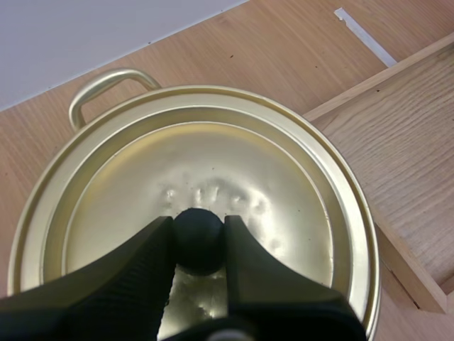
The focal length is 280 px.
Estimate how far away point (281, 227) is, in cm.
12.7
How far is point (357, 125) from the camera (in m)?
0.223
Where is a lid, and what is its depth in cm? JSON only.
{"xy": [224, 150], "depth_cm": 13.6}
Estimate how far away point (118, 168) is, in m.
0.131
